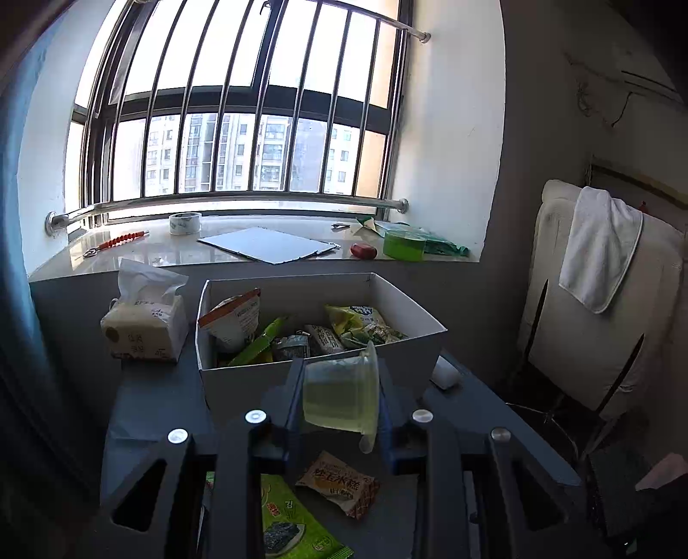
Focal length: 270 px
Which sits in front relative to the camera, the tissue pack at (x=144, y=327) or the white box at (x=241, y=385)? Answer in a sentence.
The nearer one is the white box.
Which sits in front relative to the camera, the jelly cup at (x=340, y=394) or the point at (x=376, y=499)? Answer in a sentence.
The nearer one is the jelly cup at (x=340, y=394).
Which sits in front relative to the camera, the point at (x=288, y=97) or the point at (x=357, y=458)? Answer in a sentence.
The nearer one is the point at (x=357, y=458).
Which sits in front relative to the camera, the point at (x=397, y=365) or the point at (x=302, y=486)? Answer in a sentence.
The nearer one is the point at (x=302, y=486).
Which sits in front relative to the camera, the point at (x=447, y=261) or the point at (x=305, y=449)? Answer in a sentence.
The nearer one is the point at (x=305, y=449).
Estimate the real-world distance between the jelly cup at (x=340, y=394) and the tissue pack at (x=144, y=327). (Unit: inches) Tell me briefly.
Just about 14.0 inches.
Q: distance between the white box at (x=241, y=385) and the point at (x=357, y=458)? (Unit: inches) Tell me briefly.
Looks like 6.2 inches.
